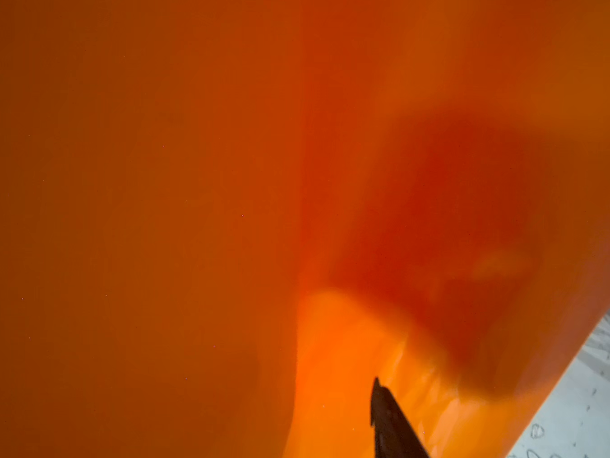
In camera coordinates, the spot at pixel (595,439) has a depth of 13 centimeters.
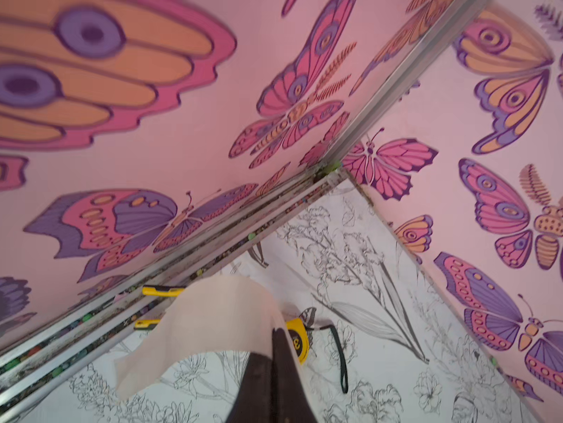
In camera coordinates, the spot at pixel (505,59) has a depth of 34 centimeters.
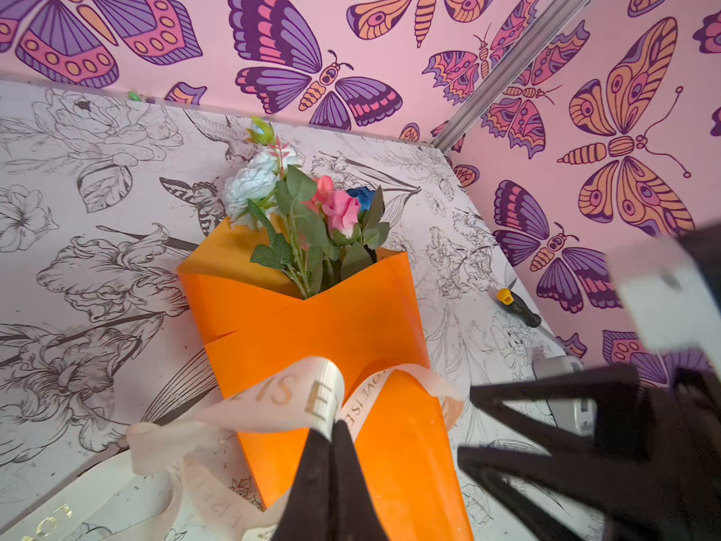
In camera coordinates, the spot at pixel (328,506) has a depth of 7 centimeters.
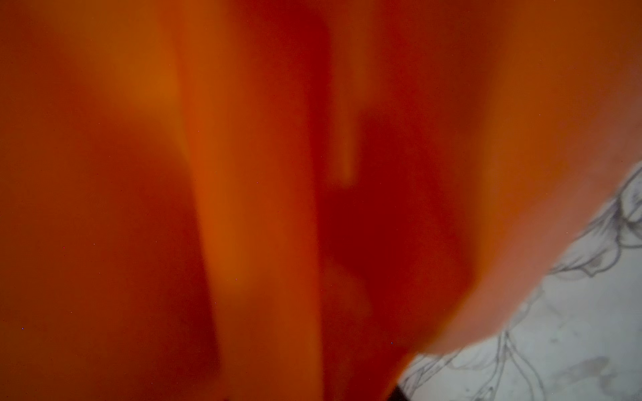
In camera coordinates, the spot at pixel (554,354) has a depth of 9 centimeters.
